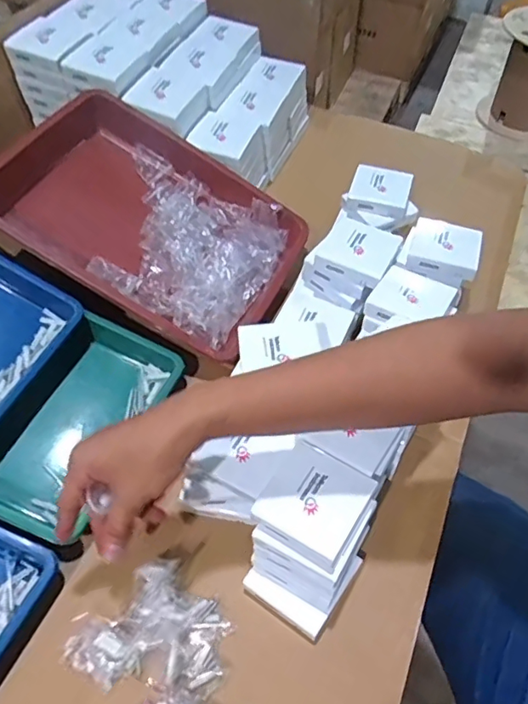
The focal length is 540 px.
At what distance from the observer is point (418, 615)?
0.506 metres

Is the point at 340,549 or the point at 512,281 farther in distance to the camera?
the point at 512,281

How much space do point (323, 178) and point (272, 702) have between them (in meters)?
0.696

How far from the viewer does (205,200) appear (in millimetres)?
774

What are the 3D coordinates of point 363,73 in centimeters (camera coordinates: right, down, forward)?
(39.4, -106.7, 209.0)

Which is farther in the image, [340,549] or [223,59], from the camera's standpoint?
[223,59]

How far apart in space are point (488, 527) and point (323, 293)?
0.342 meters

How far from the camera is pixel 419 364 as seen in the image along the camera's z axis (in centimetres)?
38.5

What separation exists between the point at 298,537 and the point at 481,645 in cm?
22.2

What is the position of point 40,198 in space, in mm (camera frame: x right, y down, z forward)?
(-273, -189, 716)

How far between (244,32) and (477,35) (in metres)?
1.774

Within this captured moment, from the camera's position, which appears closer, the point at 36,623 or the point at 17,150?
the point at 36,623

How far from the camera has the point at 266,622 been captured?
51.6cm

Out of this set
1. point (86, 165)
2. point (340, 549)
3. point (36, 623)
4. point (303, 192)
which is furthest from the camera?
point (303, 192)

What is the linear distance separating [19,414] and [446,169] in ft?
2.391

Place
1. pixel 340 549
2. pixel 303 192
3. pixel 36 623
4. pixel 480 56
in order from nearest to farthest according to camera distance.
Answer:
1. pixel 340 549
2. pixel 36 623
3. pixel 303 192
4. pixel 480 56

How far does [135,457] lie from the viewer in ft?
1.362

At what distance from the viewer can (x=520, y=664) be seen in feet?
1.473

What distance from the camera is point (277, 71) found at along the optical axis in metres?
0.848

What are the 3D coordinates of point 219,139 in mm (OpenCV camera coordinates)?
(-56, -290, 765)

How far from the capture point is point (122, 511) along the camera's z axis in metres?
0.440

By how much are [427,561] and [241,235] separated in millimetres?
479

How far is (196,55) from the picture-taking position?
2.607 feet
